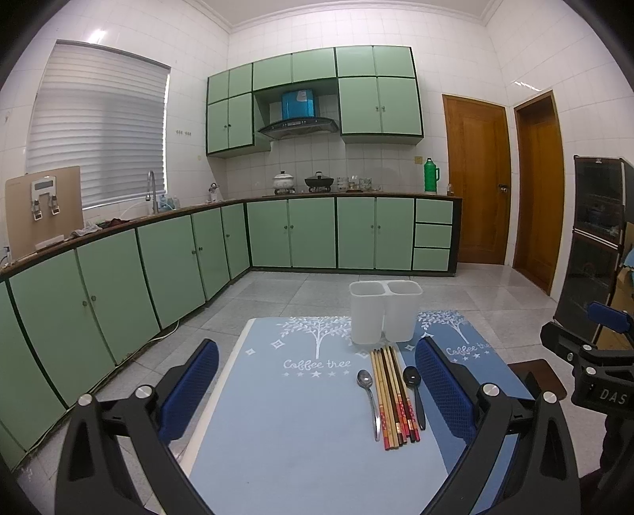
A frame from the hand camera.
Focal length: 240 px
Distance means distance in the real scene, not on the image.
Between the spot at x=415, y=123 and the spot at x=258, y=120, the distance is 1.64m.
The distance from the camera to the spot at x=439, y=124 is 2.13m.
The scene depth at the spot at x=258, y=94 is 2.08m.
